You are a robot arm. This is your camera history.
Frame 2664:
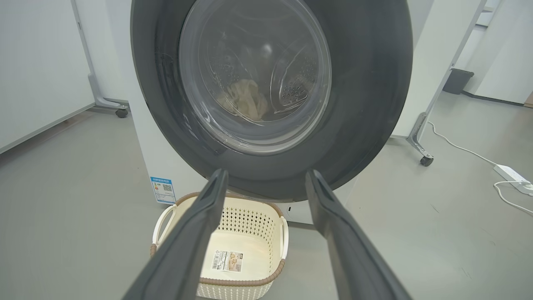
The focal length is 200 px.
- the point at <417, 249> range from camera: 626 mm
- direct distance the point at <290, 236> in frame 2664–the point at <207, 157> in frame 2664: 366 mm
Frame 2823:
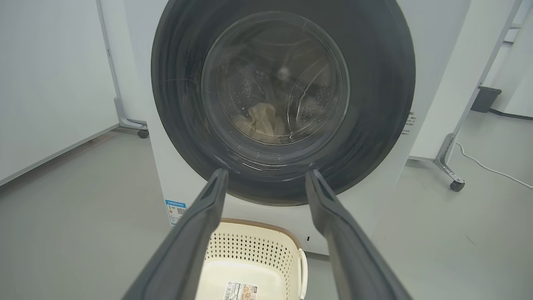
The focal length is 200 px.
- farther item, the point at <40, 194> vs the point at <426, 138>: The point at <426, 138>
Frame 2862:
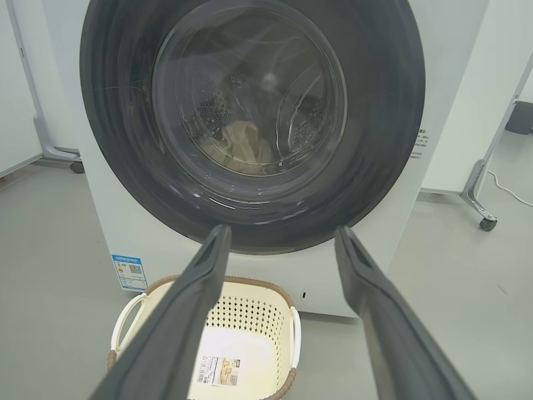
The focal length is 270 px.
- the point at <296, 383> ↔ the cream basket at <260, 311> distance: 147 mm
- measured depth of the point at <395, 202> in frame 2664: 800 mm
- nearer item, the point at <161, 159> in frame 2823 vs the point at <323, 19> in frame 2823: The point at <323, 19> in frame 2823
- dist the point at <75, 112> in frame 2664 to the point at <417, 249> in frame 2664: 1644 mm
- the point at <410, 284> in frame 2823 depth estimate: 538 mm
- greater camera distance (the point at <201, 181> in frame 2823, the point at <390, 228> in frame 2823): The point at <390, 228> in frame 2823
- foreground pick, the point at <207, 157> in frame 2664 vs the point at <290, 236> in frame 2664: The point at <207, 157> in frame 2664
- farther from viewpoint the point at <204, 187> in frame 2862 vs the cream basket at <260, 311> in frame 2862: The cream basket at <260, 311> in frame 2862
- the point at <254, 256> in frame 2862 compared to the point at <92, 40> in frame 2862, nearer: The point at <92, 40> in frame 2862
